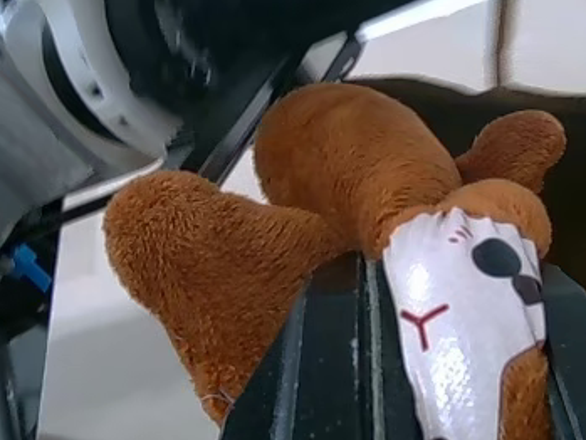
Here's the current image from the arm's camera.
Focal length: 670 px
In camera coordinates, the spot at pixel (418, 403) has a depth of 64 mm.
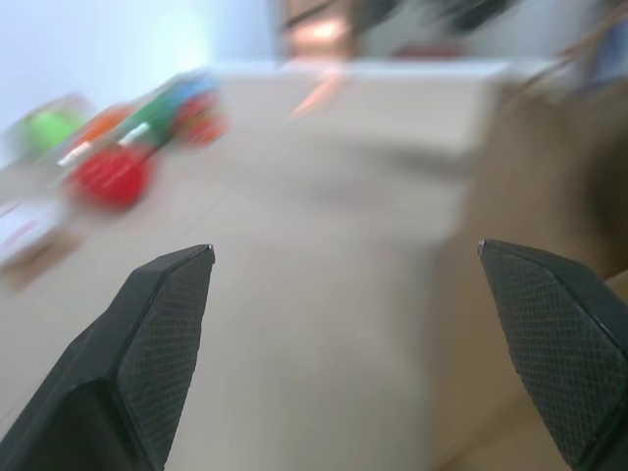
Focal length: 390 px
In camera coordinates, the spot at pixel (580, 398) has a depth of 65 mm.
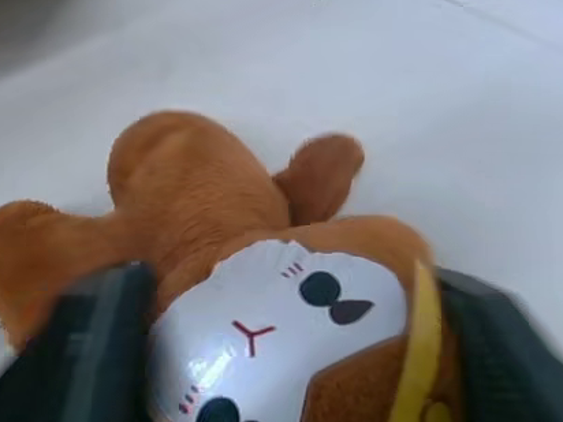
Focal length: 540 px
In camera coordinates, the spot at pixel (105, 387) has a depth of 65 mm.
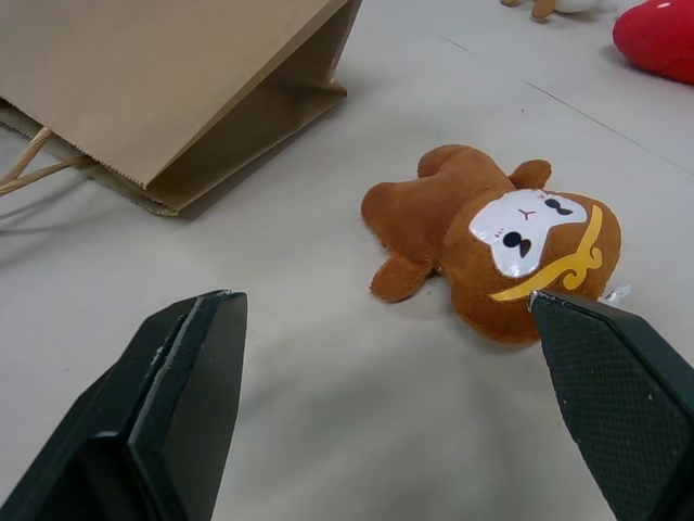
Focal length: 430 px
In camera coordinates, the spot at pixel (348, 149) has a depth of 242 mm.
